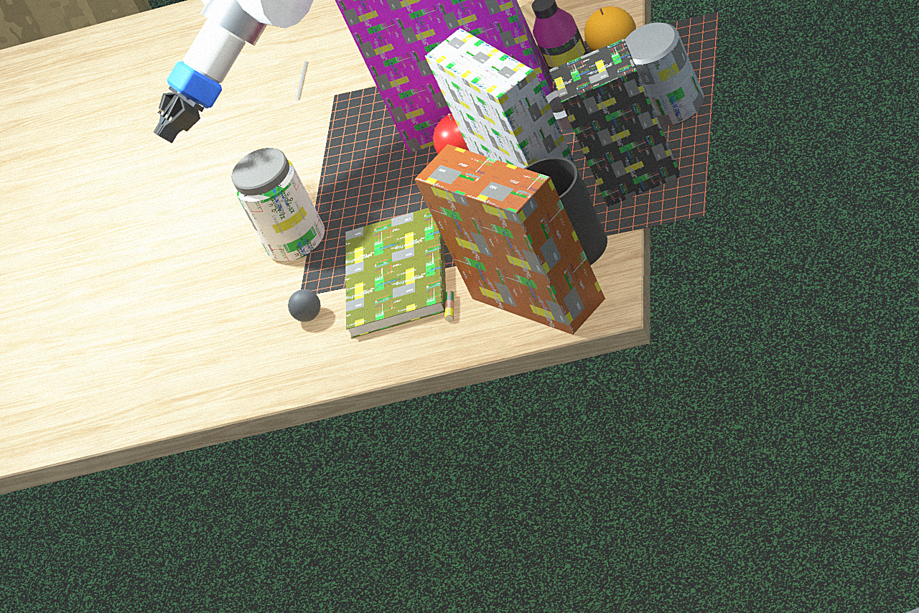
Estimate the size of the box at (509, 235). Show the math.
True span ~ 23.3 cm
Endpoints: (468, 151), (555, 328)
Apparent span = sqrt((555 - 468)**2 + (328 - 151)**2) = 197 px
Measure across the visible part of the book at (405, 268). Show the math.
True span ~ 12.6 cm
Endpoints: (346, 285), (444, 257)
Apparent span = sqrt((444 - 346)**2 + (285 - 257)**2) = 102 px
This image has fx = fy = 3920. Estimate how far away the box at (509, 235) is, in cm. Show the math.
Distance = focal length * true span / apparent span = 3920 * 23.3 / 197 = 463.6 cm
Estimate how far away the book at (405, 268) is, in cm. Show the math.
Distance = focal length * true span / apparent span = 3920 * 12.6 / 102 = 484.2 cm
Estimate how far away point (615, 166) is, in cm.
468.8
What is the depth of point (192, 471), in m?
5.90
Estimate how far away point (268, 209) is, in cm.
479.6
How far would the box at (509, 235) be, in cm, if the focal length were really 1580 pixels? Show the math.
Distance = focal length * true span / apparent span = 1580 * 23.3 / 197 = 186.9 cm
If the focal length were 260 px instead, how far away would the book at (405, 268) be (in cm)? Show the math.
Distance = focal length * true span / apparent span = 260 * 12.6 / 102 = 32.1 cm
